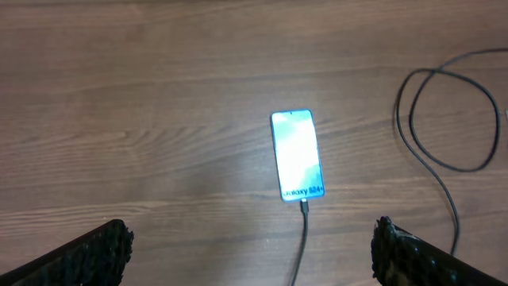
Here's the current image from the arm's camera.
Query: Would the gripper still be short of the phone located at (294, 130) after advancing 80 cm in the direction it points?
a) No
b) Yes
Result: a
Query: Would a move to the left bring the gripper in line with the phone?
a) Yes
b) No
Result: b
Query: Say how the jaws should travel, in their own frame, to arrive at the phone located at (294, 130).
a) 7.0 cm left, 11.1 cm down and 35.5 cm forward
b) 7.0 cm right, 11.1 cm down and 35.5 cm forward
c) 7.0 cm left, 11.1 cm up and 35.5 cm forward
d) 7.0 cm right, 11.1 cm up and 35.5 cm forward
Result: b
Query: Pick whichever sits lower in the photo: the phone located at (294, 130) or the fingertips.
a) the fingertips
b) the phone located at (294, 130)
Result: a
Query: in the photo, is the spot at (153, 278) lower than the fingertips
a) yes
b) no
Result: a
